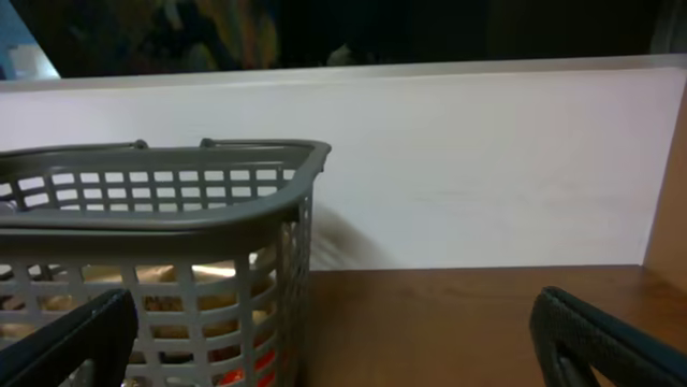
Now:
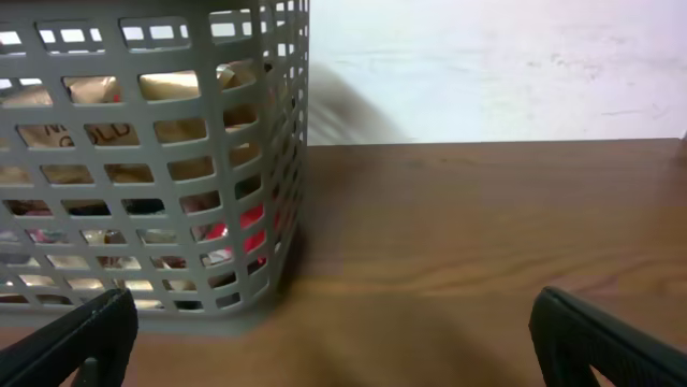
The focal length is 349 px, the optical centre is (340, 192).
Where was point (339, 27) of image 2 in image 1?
[337, 174]
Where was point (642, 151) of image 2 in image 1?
[609, 278]
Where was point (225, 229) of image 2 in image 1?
out of view
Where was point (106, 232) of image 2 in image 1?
out of view
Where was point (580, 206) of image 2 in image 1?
hidden
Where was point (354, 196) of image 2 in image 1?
[350, 328]
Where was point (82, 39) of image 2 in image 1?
[124, 195]
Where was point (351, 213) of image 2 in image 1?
[347, 348]
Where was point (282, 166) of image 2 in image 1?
[291, 328]
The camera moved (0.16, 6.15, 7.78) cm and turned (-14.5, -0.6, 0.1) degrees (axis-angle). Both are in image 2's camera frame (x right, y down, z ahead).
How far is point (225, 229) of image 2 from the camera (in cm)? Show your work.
Same point in image 1: out of view, so can't triangulate
Depth: about 22.6 cm
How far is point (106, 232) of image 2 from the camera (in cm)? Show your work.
Same point in image 1: out of view, so can't triangulate
Depth: about 22.6 cm
